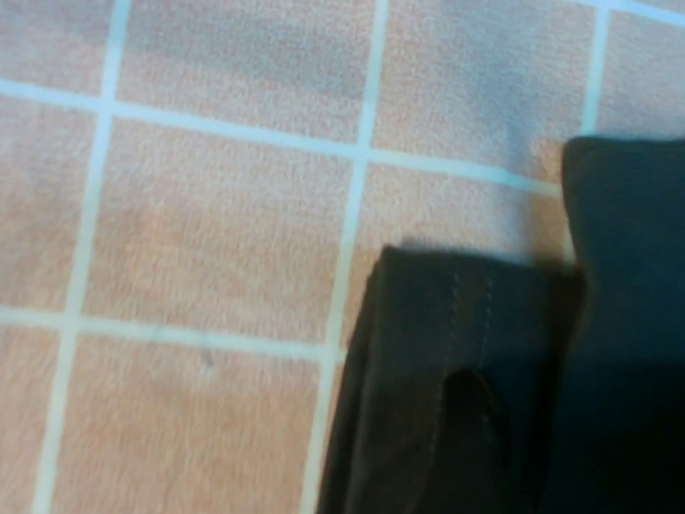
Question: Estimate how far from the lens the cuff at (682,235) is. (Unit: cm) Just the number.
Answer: 13.3

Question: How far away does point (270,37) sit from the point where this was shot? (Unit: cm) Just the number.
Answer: 12.5

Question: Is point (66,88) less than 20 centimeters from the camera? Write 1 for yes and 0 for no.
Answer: 1

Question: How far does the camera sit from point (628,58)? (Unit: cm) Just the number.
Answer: 13.5

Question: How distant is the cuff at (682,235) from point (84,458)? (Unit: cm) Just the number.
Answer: 12.6

